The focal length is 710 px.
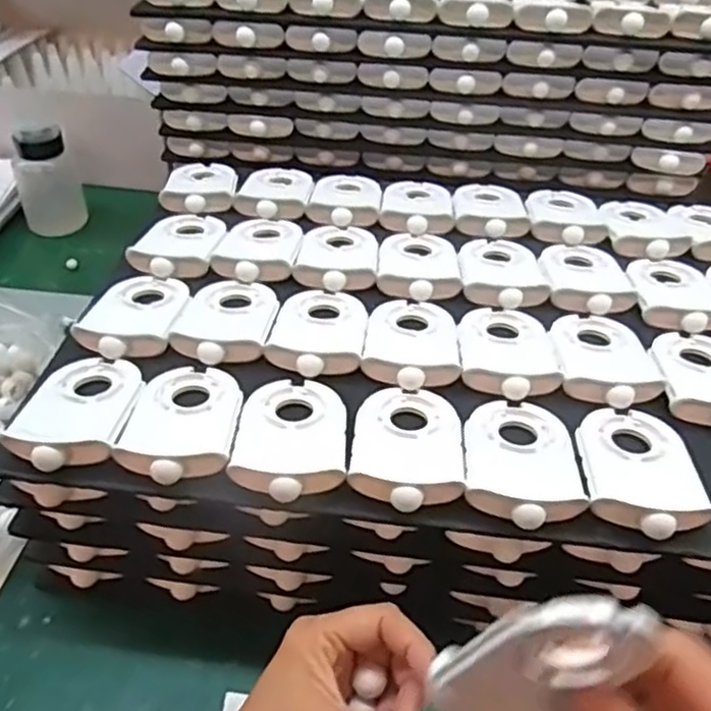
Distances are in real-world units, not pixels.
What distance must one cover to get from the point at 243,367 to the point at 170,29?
1.060ft

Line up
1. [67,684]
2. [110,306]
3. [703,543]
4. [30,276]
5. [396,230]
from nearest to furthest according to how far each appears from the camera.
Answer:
[703,543], [67,684], [110,306], [396,230], [30,276]

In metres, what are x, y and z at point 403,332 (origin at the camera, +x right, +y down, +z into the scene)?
(0.031, -0.015, 0.461)

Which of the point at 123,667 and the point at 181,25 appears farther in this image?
the point at 181,25

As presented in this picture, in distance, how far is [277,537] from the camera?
383 mm

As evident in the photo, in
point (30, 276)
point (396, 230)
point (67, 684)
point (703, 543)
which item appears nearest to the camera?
point (703, 543)

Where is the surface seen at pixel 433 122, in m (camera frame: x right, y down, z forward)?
(0.069, -0.205, 0.629)

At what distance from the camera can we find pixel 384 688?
0.341m

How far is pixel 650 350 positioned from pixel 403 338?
15.7 centimetres

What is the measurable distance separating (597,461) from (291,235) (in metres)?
0.287

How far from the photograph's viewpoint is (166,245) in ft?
1.747

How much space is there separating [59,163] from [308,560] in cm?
56.9

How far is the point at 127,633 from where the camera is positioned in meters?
0.423

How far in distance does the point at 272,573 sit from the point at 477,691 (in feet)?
0.576

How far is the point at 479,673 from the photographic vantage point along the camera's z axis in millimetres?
255

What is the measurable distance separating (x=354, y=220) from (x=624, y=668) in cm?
40.4

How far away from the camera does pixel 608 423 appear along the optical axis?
1.337 feet

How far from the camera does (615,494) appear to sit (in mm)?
358

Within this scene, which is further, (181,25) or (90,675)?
(181,25)

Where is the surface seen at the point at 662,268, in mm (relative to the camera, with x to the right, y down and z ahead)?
(228, -65, 531)

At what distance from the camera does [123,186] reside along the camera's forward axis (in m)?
0.803

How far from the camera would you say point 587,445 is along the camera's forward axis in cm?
39.0

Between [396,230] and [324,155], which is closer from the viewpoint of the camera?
[396,230]
